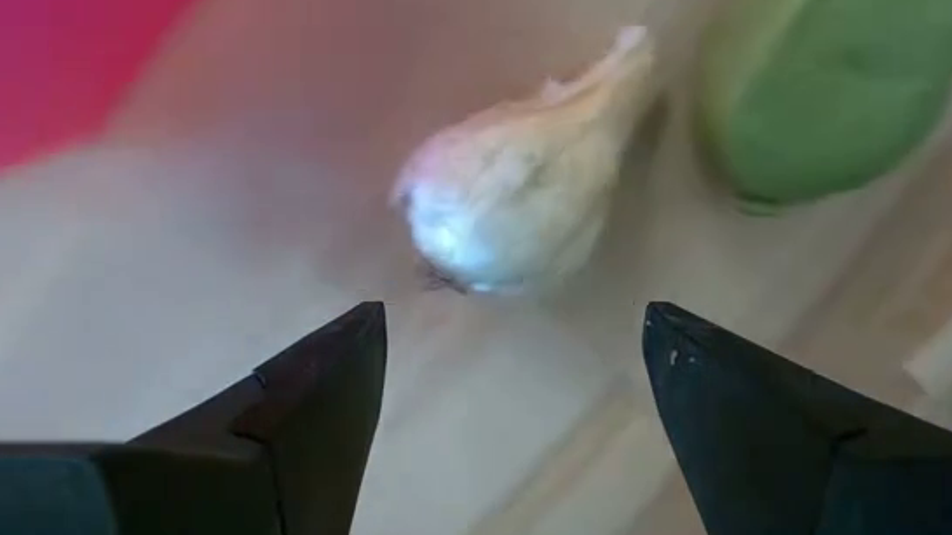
Prompt: Based on this wrist cam shot, is the green fruit left of where the TCP is now?
Response: No

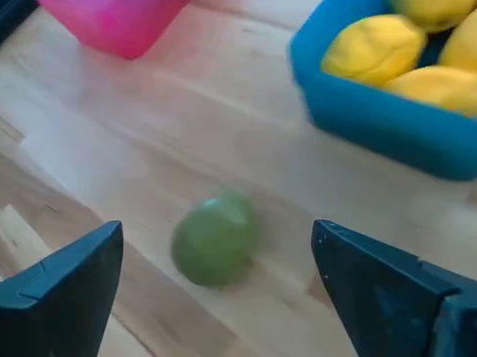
Prompt: Based on this wrist cam shot, is the blue basket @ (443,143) left of where the TCP is now?
Response: No

